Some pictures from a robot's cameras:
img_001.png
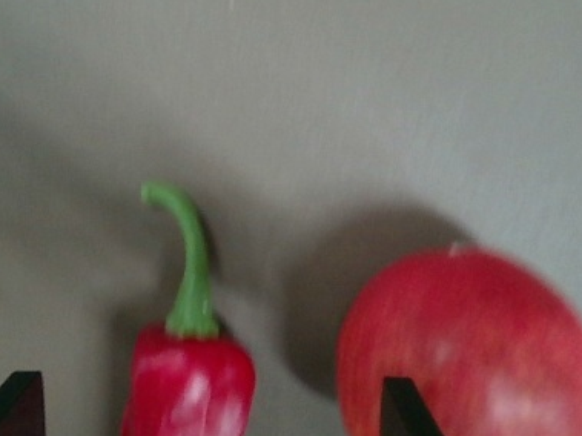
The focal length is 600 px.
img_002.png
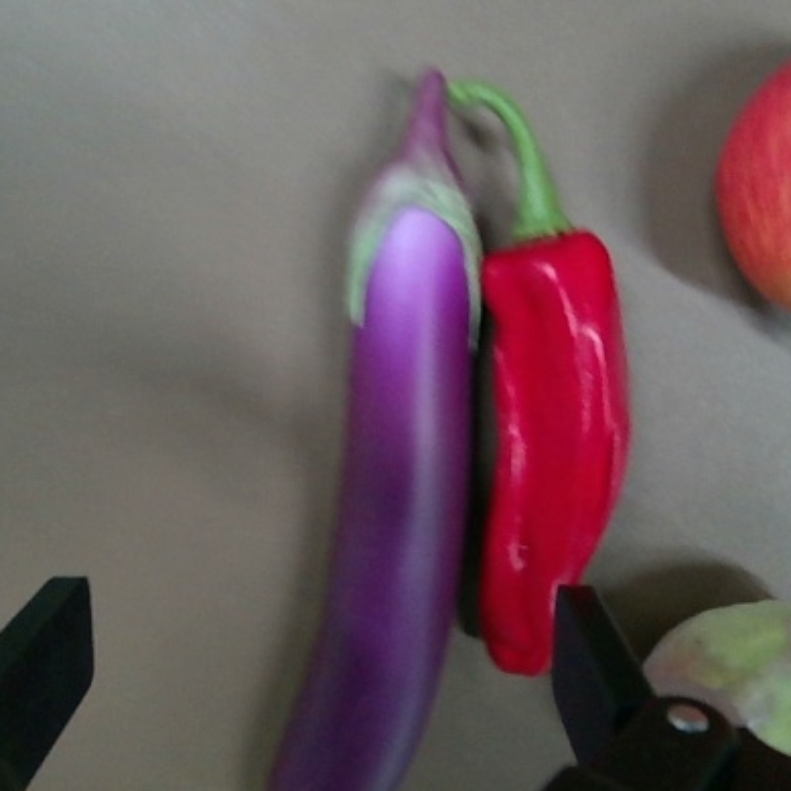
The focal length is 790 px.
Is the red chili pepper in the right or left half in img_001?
Left
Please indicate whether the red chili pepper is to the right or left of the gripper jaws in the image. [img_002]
Right
